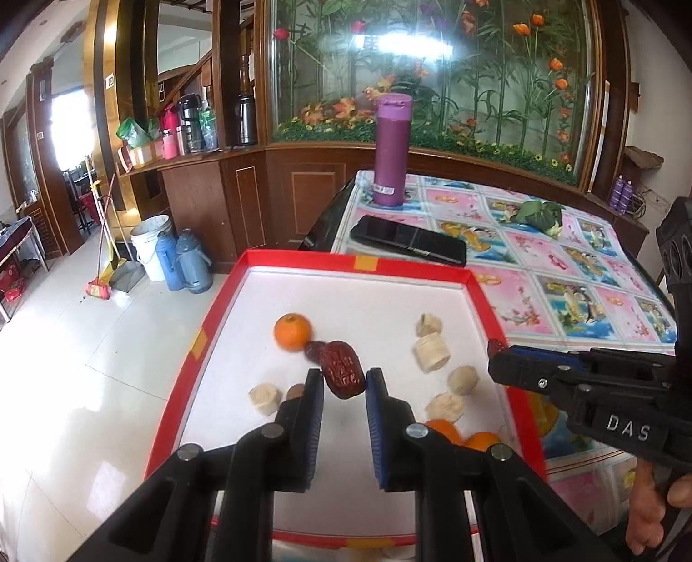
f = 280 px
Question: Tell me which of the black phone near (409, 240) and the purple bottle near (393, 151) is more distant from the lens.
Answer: The purple bottle.

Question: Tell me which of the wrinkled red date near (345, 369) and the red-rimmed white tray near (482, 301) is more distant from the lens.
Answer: The red-rimmed white tray.

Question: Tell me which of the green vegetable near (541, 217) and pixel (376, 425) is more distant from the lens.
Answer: The green vegetable near (541, 217).

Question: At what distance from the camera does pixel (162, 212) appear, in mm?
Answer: About 1633 mm.

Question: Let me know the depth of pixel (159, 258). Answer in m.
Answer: About 1.362 m.

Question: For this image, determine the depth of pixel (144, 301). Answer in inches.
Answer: About 55.2 in.

